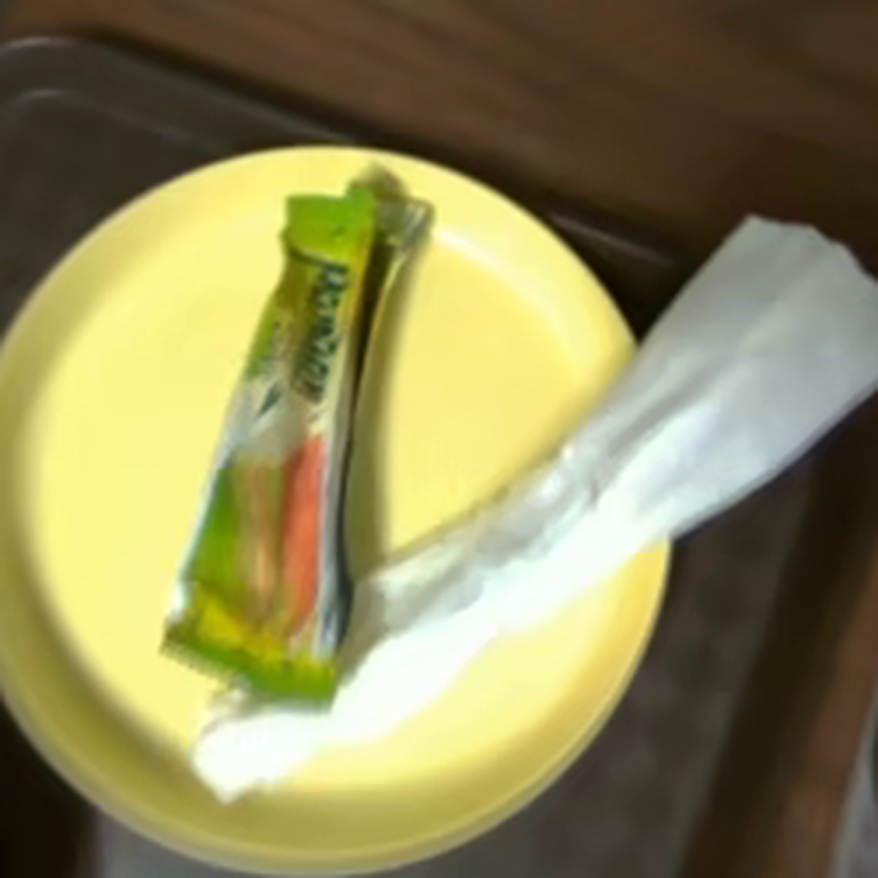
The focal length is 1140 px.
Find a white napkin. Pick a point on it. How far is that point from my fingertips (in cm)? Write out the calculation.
Where the fingertips would meet: at (315, 727), depth ~ 9.5 cm
White napkin: at (774, 344), depth ~ 26.2 cm
Forward = object depth - fingertip depth = 26.2 - 9.5 = 16.7 cm
Right of the fingertips ~ 10.6 cm
Down from the fingertips ~ -2.7 cm
Distance = sqrt(forward**2 + right**2 + down**2) = sqrt(16.7**2 + 10.6**2 + (-2.7)**2) = 20.0 cm
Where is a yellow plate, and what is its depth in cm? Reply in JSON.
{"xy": [106, 386], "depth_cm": 32.5}
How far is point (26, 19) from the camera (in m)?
0.370
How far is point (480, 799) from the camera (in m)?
0.277
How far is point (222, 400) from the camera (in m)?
0.319
